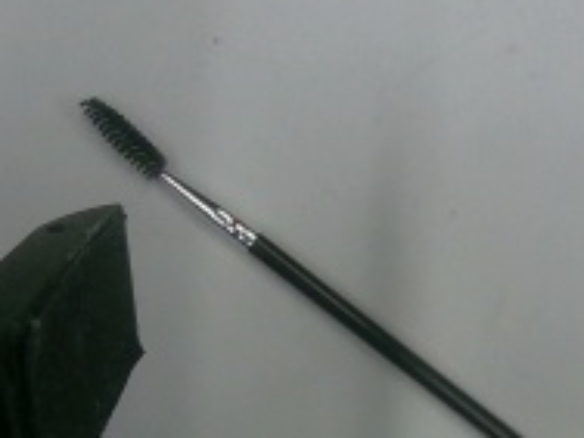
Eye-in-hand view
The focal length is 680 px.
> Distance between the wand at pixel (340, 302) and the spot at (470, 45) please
~8.0 cm
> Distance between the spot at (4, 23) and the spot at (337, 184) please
~9.8 cm
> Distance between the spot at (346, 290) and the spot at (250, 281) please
~2.5 cm
